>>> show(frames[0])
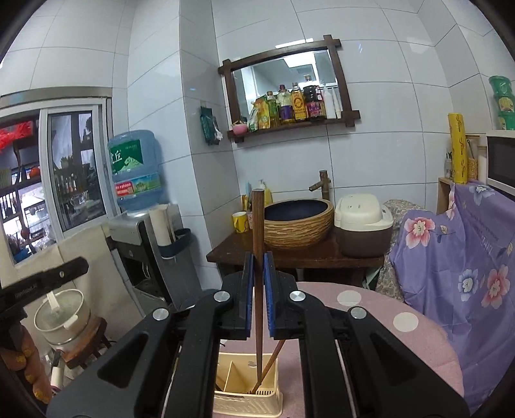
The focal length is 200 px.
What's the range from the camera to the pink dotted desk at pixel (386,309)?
~0.394 metres
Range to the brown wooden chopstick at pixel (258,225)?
~0.112 metres
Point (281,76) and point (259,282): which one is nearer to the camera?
point (259,282)
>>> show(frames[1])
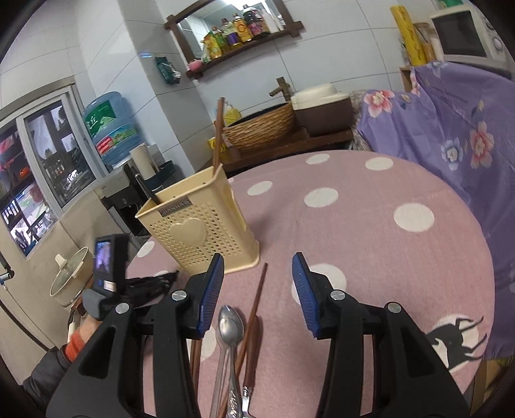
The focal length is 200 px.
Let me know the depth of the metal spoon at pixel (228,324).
~0.215 metres
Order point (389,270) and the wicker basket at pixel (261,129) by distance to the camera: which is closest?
point (389,270)
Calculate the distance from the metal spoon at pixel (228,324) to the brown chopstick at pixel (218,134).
~0.262 metres
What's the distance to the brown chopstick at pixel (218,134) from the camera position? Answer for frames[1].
~0.275 metres
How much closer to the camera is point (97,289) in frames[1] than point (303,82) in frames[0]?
0.778 metres
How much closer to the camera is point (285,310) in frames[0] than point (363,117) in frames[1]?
0.560 metres
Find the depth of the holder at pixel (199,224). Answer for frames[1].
~0.262 metres
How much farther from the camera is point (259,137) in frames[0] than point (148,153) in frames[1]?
0.329 metres
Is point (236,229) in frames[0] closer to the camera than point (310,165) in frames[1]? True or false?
false
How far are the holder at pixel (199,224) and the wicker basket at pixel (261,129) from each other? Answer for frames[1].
~0.653 metres
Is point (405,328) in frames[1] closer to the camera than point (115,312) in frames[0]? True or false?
true
